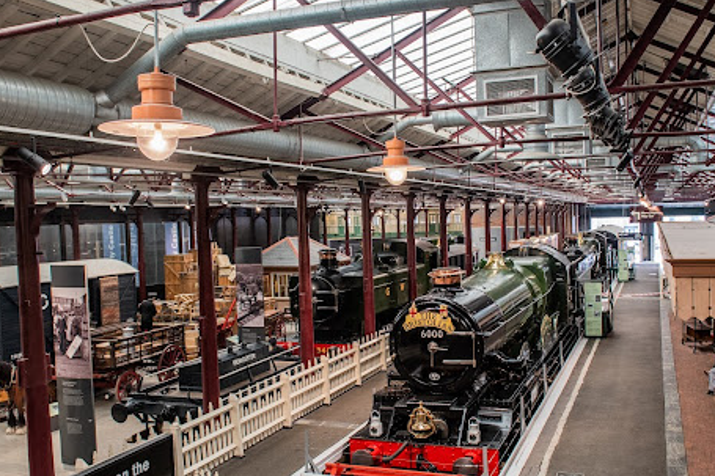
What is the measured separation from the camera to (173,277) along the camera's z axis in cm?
2865

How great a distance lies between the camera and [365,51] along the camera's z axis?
13.1 metres

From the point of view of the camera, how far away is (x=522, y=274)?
15.8m

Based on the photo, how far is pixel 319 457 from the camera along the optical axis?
11287mm

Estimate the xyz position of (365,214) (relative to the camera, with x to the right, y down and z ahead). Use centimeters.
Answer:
(24, -68, 1948)

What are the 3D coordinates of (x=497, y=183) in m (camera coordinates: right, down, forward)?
(5.79, -2.27, 27.58)

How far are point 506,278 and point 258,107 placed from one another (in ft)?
21.1

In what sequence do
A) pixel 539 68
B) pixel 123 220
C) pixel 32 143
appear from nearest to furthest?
1. pixel 32 143
2. pixel 539 68
3. pixel 123 220

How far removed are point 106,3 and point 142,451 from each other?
18.0 feet

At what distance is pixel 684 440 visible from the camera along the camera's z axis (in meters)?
11.4

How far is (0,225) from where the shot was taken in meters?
28.0

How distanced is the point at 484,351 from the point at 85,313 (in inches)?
251

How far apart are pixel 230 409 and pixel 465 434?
13.8 feet

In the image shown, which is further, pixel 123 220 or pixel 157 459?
pixel 123 220

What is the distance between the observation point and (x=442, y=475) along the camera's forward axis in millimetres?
9479

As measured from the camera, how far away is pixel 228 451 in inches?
459

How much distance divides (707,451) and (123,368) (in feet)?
44.9

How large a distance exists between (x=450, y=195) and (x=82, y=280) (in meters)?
20.0

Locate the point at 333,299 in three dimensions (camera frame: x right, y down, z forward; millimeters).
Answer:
(-695, 1830, 19917)

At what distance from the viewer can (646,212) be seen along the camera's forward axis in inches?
1793

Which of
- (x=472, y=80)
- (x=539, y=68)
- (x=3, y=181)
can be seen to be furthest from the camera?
(x=3, y=181)

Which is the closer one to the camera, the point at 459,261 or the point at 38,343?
the point at 38,343

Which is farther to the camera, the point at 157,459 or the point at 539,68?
the point at 539,68
